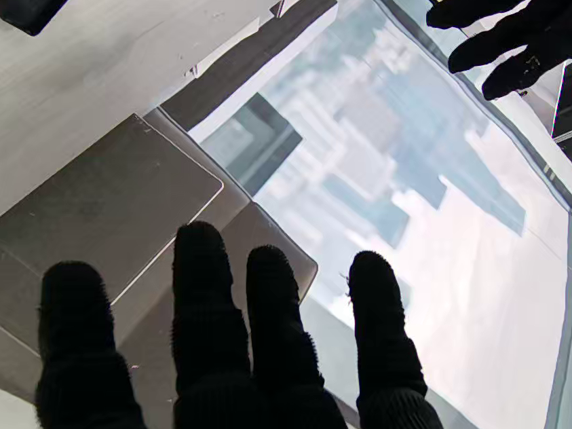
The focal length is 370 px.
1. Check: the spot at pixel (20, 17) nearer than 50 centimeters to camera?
Yes
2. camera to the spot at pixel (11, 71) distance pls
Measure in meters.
0.267 meters
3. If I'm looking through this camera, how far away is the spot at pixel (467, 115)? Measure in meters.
0.937 meters
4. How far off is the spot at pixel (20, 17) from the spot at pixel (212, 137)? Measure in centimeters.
36.8 centimeters
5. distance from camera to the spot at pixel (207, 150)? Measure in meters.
0.585 meters
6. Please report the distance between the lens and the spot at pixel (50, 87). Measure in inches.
12.5 inches
